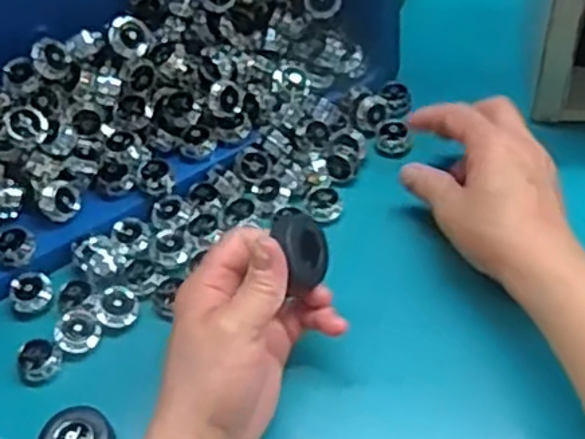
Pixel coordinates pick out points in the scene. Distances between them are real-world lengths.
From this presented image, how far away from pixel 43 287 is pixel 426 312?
233mm

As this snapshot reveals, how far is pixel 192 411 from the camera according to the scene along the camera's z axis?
14.35 inches

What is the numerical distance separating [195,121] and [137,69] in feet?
0.165

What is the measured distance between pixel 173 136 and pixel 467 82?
0.814 feet

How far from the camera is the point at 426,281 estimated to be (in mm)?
472

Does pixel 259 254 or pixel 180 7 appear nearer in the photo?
pixel 259 254

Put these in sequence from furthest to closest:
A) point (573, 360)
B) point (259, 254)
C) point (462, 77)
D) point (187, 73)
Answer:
point (462, 77) → point (187, 73) → point (259, 254) → point (573, 360)

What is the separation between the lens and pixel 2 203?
0.496 m

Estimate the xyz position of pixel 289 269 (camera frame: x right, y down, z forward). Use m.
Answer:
(-0.002, 0.026, 0.402)

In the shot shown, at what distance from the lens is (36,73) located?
1.625 feet

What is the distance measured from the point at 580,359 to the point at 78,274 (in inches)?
11.87

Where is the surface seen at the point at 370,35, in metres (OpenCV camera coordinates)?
(0.055, -0.128, 0.543)

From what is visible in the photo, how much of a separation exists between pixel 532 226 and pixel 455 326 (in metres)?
0.083

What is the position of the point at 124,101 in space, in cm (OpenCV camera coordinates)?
(-11.1, -7.8, 52.2)

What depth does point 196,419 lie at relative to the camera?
364 millimetres

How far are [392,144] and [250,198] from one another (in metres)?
0.107

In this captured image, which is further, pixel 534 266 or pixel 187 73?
pixel 187 73

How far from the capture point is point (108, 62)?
1.678 feet

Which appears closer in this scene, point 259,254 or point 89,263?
point 259,254

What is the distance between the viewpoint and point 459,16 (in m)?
0.655

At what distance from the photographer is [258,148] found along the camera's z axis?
52.4cm

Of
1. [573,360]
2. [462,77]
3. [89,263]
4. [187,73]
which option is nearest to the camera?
[573,360]

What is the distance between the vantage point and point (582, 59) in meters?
0.576
